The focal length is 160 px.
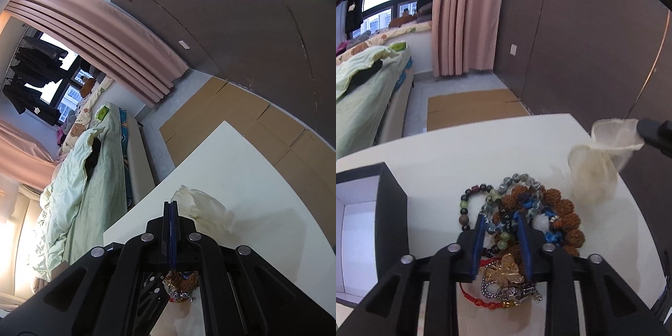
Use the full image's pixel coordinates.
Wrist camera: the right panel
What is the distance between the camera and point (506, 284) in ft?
0.35

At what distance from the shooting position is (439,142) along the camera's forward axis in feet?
0.66

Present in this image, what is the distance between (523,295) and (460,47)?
157.6cm

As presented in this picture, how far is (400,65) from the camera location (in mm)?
627

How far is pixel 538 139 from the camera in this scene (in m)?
0.23

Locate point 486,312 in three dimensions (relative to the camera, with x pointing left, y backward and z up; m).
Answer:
(0.014, -0.092, -0.123)

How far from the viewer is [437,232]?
13.2 cm

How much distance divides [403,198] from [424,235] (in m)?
0.04

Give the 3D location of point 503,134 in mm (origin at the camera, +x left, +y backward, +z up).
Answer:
(2, -223, 47)

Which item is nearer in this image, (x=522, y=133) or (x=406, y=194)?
(x=406, y=194)

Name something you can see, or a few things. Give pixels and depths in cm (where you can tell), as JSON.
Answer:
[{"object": "sheer pouch", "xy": [602, 160]}, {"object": "black box", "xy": [390, 207], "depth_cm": 10.1}, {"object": "white table", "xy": [440, 153], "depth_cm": 18.9}]

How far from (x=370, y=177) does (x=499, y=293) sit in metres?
0.15

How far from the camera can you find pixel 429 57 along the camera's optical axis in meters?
1.12

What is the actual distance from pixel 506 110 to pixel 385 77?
79.4cm

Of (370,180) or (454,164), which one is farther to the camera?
(454,164)

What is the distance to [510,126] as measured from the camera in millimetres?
235

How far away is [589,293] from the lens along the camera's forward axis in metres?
0.05
